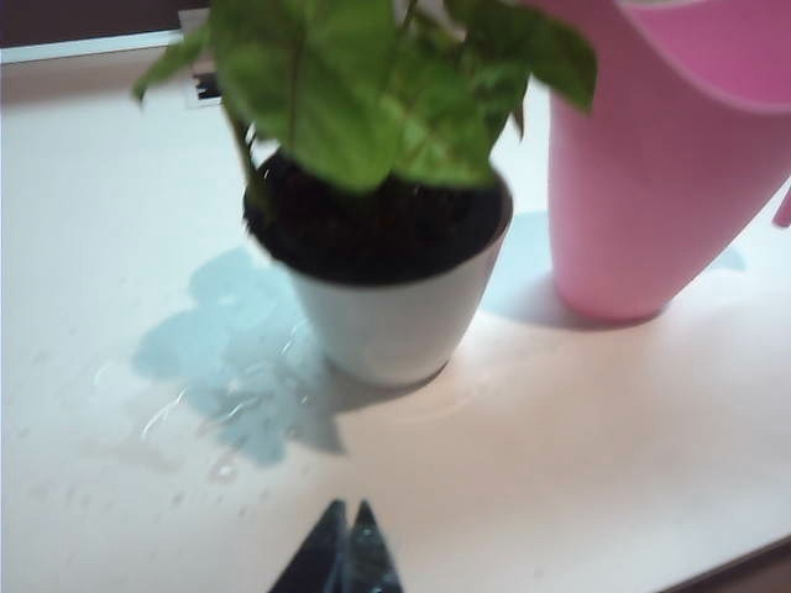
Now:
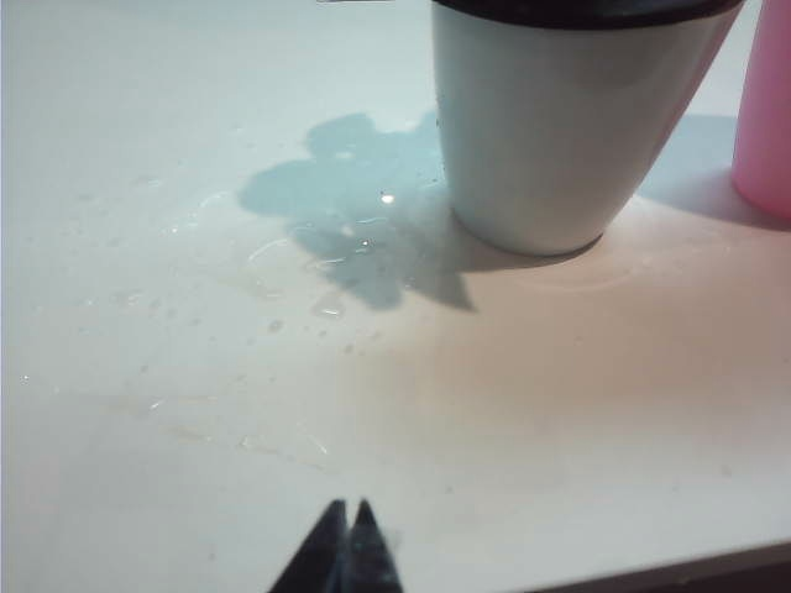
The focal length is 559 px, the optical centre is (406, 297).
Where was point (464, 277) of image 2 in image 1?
[337, 419]
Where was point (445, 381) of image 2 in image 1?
hidden
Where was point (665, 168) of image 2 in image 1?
[502, 278]
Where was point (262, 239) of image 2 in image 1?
[157, 406]
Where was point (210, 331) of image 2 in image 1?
[119, 515]
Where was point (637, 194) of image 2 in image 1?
[478, 309]
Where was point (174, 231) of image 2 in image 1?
[75, 410]
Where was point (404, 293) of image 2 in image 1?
[288, 445]
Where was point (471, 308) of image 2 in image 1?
[344, 451]
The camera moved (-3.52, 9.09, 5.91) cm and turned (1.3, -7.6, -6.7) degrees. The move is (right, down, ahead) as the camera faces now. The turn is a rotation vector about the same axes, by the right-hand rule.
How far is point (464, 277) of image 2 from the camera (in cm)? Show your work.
In image 1: (337, 419)
Lens distortion: small
Without the rotation = (337, 419) rotated by (-1.3, 7.6, 6.7) degrees = (397, 427)
Shift in y = 427 − 277 = 150 px
Pixels from centre = 427 − 297 = 130 px
Depth = (focal length × move down − pixels from centre × move ahead) ÷ shift = (559 × 9.09 − 130 × 5.91) ÷ 150 = (5081.31 − 768.3) ÷ 150 = 4313.01 ÷ 150 = 28.8 cm
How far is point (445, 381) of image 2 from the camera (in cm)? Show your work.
In image 1: hidden, so can't triangulate
Depth by eye ≈ 24.2 cm
